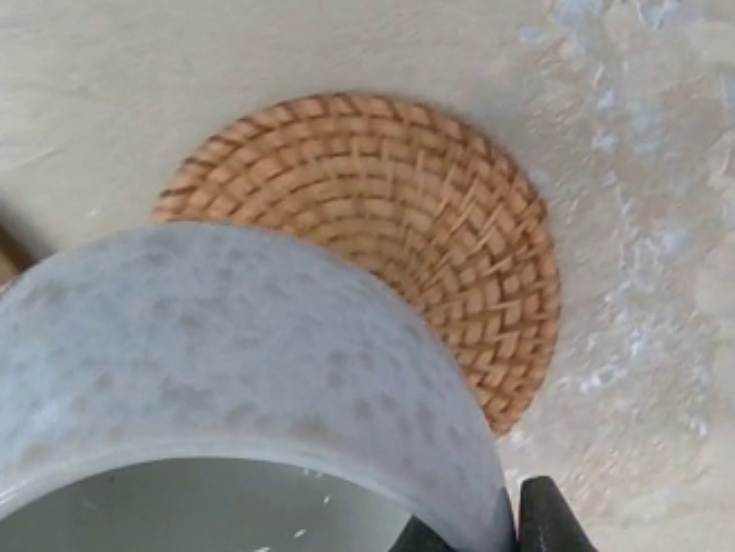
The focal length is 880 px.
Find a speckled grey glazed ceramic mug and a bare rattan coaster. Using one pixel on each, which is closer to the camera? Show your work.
Speckled grey glazed ceramic mug: pixel (179, 432), depth ≈ 9.5 cm
Bare rattan coaster: pixel (383, 179), depth ≈ 21.5 cm
Depths: 9.5 < 21.5
Answer: speckled grey glazed ceramic mug
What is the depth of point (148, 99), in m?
0.204
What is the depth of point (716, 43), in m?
0.219
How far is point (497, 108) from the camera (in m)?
0.217
